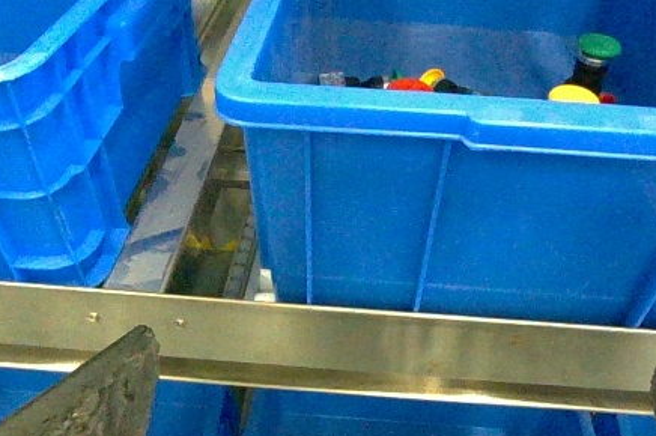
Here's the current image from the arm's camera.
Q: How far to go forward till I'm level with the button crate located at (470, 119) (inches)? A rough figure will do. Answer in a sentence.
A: In the gripper's forward direction, the gap from the tips to the button crate located at (470, 119) measures 7 in.
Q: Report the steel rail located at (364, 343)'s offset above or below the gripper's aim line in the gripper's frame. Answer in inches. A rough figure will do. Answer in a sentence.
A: For the arm to point straight at the steel rail located at (364, 343), its up/down shift in the end effector's frame is 7 in down.
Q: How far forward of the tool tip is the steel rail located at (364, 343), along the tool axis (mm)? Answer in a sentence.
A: Depth-wise, along the approach, the steel rail located at (364, 343) lies in front of the fingers by 192 mm.
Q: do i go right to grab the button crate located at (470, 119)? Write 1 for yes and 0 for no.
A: 1
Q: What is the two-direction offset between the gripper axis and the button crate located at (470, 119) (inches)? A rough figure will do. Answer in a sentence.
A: The in-plane displacement from the gripper axis to the button crate located at (470, 119) amounts to 2 in right and 1 in down.
